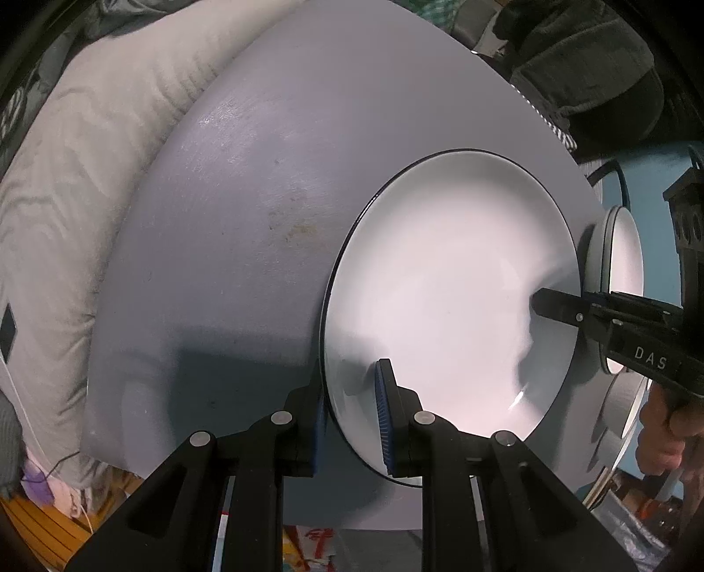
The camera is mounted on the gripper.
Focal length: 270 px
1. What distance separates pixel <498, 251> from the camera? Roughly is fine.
14 cm
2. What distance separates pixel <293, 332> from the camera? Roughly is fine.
11 cm
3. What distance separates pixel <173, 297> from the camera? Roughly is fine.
10 cm
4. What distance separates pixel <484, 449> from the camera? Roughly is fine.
6 cm
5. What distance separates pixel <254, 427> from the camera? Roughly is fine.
7 cm
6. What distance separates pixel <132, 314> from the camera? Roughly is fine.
9 cm
